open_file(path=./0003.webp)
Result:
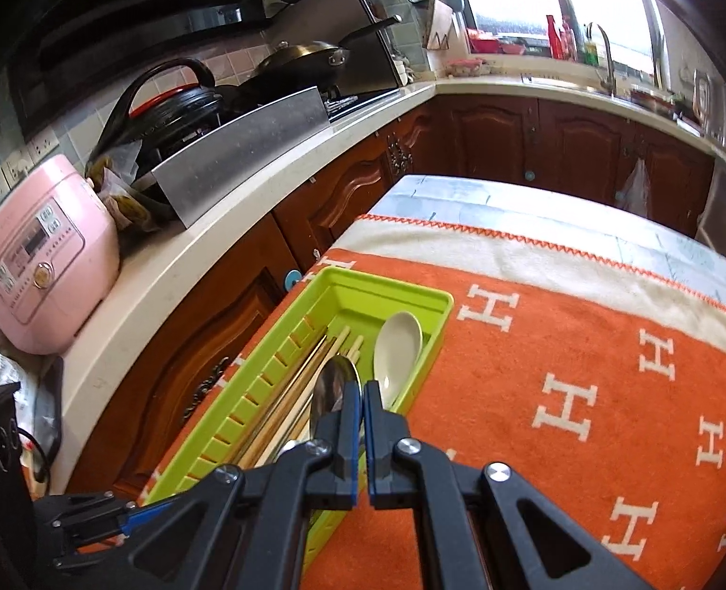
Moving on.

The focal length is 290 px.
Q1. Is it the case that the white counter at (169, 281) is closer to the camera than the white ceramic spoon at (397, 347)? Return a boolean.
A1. false

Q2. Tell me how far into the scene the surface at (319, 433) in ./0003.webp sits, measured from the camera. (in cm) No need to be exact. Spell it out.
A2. nine centimetres

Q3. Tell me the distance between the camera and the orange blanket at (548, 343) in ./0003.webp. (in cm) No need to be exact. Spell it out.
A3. nineteen centimetres

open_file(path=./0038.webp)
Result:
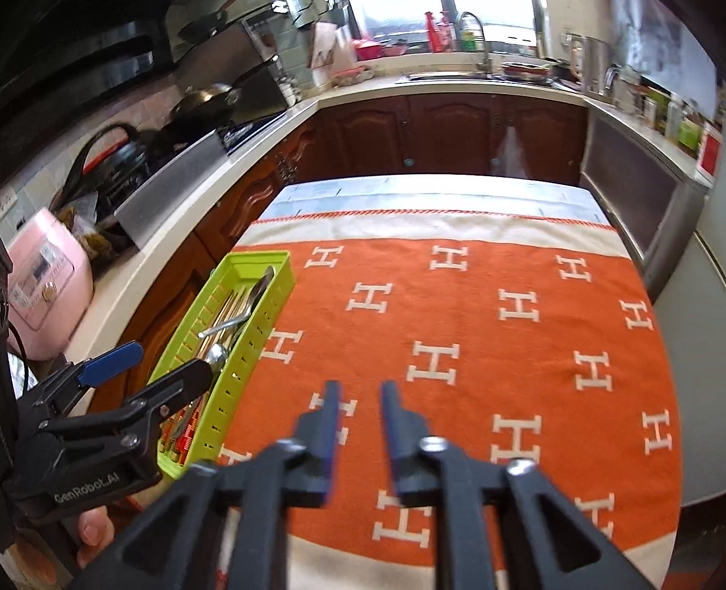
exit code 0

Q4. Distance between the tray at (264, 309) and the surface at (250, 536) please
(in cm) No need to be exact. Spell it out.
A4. thirty centimetres

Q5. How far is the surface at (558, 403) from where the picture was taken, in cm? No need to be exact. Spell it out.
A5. twenty-one centimetres

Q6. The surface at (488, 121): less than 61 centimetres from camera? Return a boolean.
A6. false

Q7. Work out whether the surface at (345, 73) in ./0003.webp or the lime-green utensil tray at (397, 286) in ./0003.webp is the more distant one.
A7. the surface at (345, 73) in ./0003.webp

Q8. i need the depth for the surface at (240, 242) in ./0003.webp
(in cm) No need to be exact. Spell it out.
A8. thirty-four centimetres

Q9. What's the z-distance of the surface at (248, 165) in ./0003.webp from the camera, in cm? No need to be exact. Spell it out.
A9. thirty-six centimetres

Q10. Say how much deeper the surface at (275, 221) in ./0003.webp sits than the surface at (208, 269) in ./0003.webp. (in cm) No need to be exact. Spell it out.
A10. ten centimetres

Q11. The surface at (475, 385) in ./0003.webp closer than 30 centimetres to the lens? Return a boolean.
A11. true

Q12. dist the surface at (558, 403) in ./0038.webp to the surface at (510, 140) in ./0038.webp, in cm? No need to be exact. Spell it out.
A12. one hundred seven centimetres

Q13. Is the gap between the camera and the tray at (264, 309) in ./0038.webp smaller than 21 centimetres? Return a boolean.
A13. false

